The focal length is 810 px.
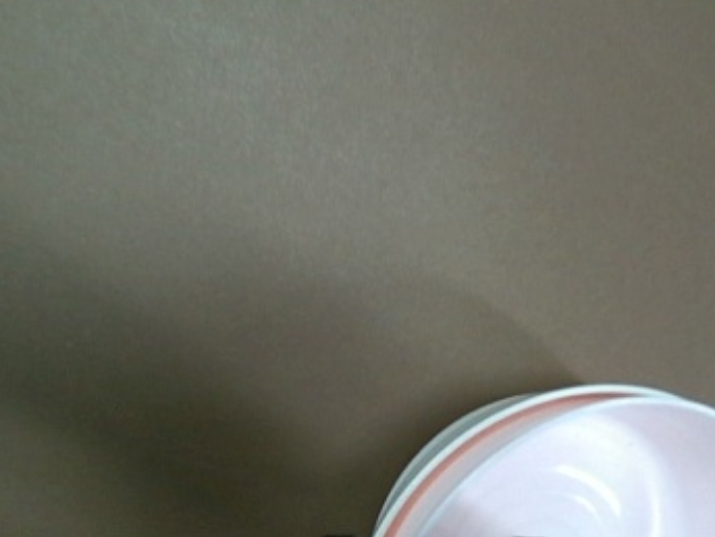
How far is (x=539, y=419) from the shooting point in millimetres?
191

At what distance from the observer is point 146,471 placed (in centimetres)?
21.8

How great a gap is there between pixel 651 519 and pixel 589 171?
0.327ft

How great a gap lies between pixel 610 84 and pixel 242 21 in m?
0.10

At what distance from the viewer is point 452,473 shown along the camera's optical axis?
0.621 ft

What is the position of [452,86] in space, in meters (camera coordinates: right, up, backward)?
(0.026, 0.049, -0.216)

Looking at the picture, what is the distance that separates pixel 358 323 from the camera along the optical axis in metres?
0.22

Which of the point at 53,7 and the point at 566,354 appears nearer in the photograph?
the point at 53,7

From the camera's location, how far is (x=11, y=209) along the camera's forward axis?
0.21 metres

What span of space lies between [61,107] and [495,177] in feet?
0.36

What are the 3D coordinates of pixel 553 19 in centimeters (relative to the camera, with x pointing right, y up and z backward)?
(5.4, 6.9, -21.7)

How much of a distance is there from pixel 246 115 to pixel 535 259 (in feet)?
0.28

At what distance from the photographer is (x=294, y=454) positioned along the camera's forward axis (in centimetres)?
22.1

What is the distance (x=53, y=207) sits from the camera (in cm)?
20.9

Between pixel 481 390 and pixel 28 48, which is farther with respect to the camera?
pixel 481 390

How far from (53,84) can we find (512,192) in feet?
0.39

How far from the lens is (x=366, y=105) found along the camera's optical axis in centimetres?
21.5

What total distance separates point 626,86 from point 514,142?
37 millimetres

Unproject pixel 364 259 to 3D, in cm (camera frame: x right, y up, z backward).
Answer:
(0.3, 0.2, -21.8)

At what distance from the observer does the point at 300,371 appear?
0.22 metres
